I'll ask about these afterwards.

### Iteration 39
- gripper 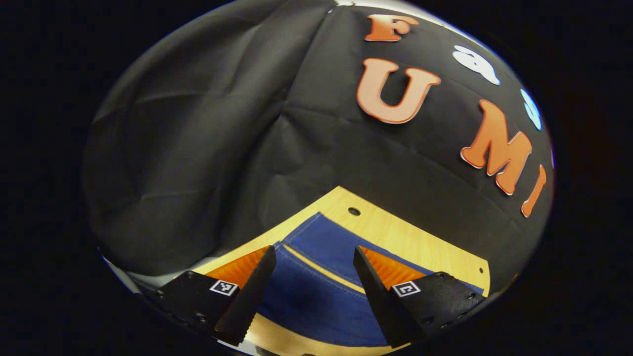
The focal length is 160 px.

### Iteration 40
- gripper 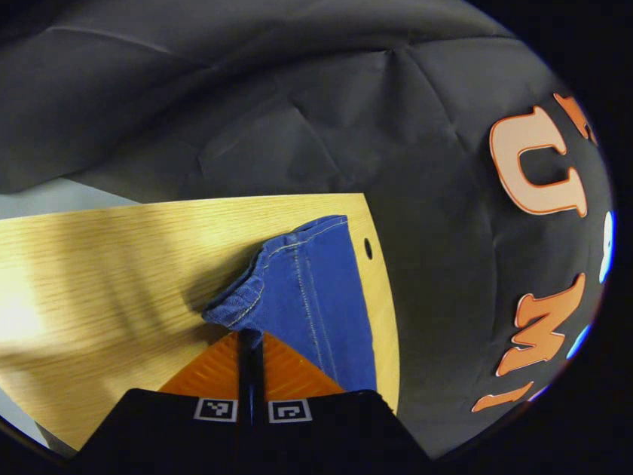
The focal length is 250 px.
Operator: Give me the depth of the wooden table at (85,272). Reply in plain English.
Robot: The wooden table at (85,272) has a depth from the camera of 9 cm.
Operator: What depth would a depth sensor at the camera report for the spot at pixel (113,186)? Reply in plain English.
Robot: Relative to the camera, the spot at pixel (113,186) sits at a depth of 69 cm.
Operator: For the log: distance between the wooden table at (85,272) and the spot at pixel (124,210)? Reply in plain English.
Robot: The distance of the wooden table at (85,272) from the spot at pixel (124,210) is about 6 cm.
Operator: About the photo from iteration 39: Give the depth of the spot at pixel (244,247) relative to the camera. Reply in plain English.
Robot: In camera coordinates, the spot at pixel (244,247) has a depth of 32 cm.
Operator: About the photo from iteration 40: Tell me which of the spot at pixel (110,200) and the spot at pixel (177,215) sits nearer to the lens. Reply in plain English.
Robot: Comparing the spot at pixel (110,200) with the spot at pixel (177,215), the nearer to the camera is the spot at pixel (177,215).
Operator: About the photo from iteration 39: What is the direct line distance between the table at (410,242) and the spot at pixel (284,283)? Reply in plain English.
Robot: The 3D distance between the table at (410,242) and the spot at pixel (284,283) comes to 52 cm.
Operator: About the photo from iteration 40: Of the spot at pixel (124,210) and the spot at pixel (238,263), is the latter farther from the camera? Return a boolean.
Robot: true
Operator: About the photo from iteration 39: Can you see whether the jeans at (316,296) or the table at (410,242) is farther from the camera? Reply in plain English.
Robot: Of the jeans at (316,296) and the table at (410,242), the more distant from the viewpoint is the table.
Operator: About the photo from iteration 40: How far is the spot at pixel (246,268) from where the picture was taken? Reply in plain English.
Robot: The spot at pixel (246,268) appears at a camera distance of 21 cm.
